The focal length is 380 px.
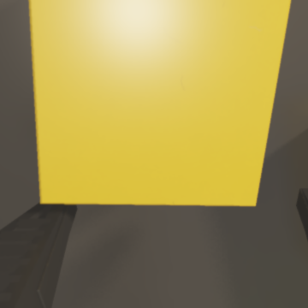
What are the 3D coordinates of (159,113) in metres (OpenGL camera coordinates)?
(0.001, 0.009, -0.088)

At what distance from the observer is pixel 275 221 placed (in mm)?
164

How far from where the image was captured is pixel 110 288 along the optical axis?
17.2 cm

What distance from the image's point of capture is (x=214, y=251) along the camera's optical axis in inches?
6.60

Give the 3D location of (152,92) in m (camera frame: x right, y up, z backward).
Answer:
(0.000, 0.014, -0.086)

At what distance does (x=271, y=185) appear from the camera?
157 millimetres

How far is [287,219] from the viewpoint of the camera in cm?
16.4

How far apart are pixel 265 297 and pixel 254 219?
4.4 centimetres

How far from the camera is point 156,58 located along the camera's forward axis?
8.3 cm

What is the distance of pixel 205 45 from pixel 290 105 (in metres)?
0.075

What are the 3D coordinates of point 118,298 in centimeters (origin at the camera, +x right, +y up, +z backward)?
(-1.6, -6.5, -17.4)

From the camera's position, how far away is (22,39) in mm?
132

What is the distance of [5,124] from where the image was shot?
14.2cm

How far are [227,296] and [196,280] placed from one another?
1.8 cm

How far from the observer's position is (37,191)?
153 millimetres
